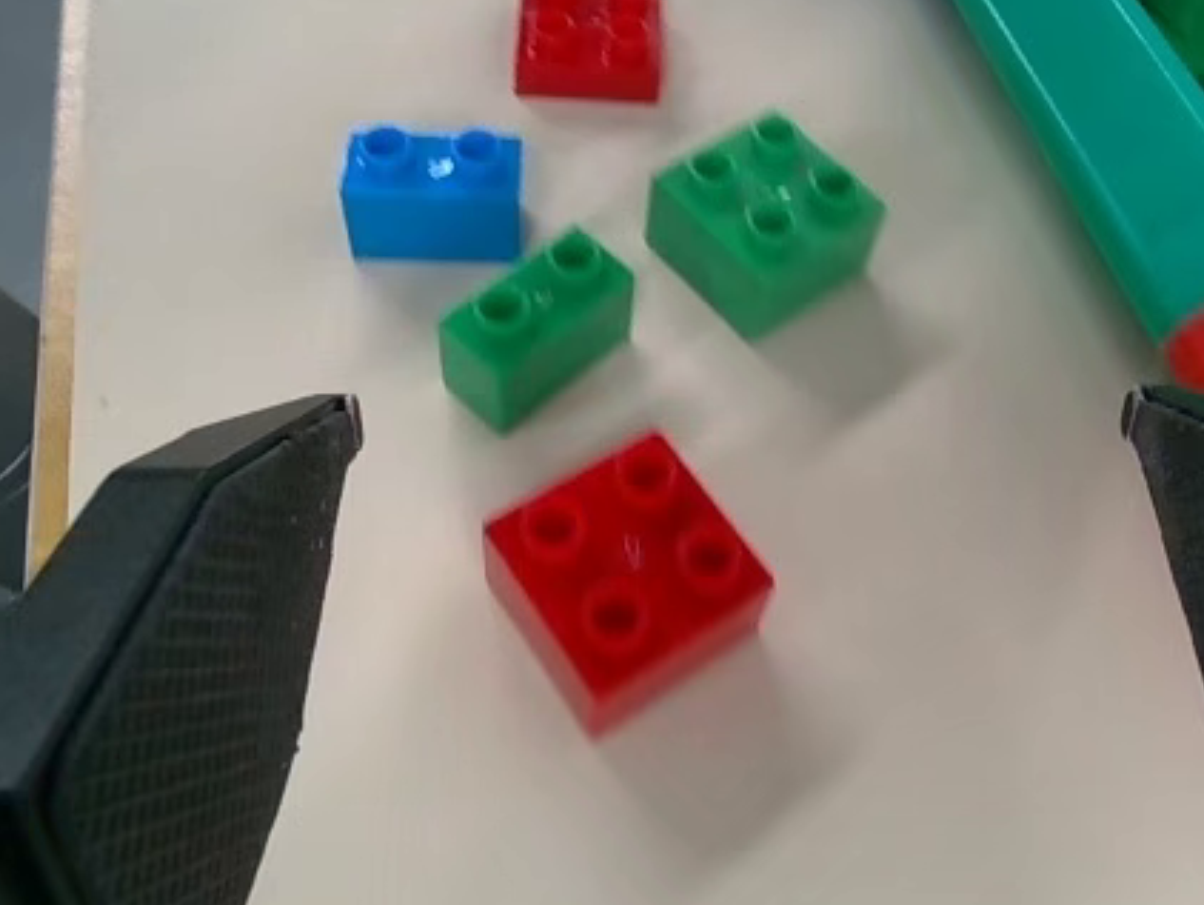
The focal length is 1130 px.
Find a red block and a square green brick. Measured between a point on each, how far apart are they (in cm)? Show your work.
Red block: at (589, 35), depth ≈ 25.1 cm
Square green brick: at (760, 221), depth ≈ 21.1 cm
Offset in the image plane ≈ 5.8 cm
Depth offset = 25.1 − 21.1 = 4.0 cm
Distance = √(offset in the image plane² + depth offset²) = √(5.8² + 4.0²) = 7.0 cm
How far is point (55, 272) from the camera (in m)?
0.211
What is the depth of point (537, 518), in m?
0.167
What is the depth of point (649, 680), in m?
0.163
